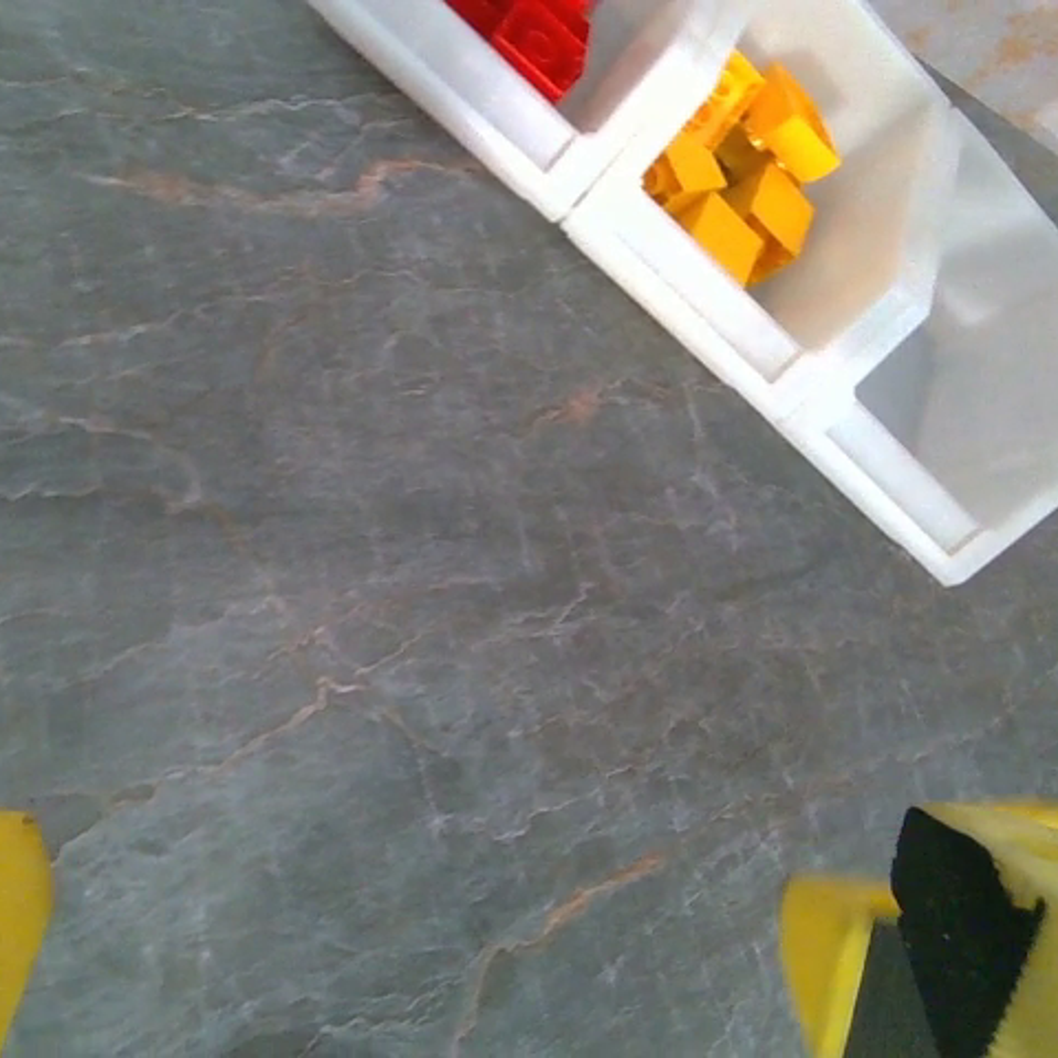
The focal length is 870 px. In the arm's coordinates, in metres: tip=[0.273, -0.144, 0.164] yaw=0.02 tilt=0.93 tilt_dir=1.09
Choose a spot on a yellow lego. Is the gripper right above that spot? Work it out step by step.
Yellow lego: pixel (785, 126)
Where the gripper would land: (139, 837)
Offset right in the image ~ 0.224 m
Offset up in the image ~ 0.287 m
Image right, in the arm's axes = (cos(yaw), sin(yaw)) = (cos(0.02), sin(0.02)) = (1.000, 0.020)
Image up, in the arm's axes = (-sin(yaw), cos(yaw)) = (-0.020, 1.000)
Move = offset right * image right + offset up * image up = 0.224 * (1.000, 0.020) + 0.287 * (-0.020, 1.000) = (0.218, 0.291) m
New position = tip + move = (0.273, -0.144) + (0.218, 0.291) = (0.491, 0.147) m
Distance to move = sqrt(0.218**2 + 0.291**2) = 0.364 m
Lined up (within 0.02 m)? 0.364 >= 0.02, so no
